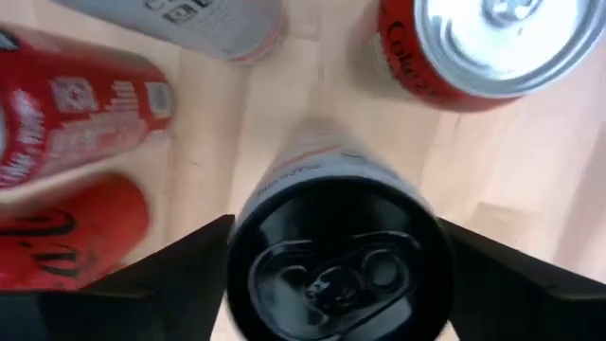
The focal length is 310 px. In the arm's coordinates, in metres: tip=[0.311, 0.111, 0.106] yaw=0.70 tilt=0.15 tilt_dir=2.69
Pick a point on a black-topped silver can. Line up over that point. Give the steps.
Black-topped silver can: at (337, 260)
Spot straight below the gripper: (329, 224)
Offset right in the picture ≈ 0.000 m
Offset up in the picture ≈ 0.005 m (as if seen from straight overhead; perspective puts the point's pixel below the landing spot)
Picture right, in the arm's axes = (cos(yaw), sin(yaw)) = (cos(0.70), sin(0.70)) = (0.765, 0.644)
Picture up, in the arm's axes = (-sin(yaw), cos(yaw)) = (-0.644, 0.765)
Move = offset right × picture right + offset up × picture up = 0.000 × (0.765, 0.644) + 0.005 × (-0.644, 0.765) = (-0.003, 0.004) m
New position = tip + move = (0.311, 0.111) + (-0.003, 0.004) = (0.308, 0.115) m
Distance to move = √((-0.003)² + 0.004²) = 0.005 m
Already lined up (within 0.02 m)? 0.005 < 0.02, so yes
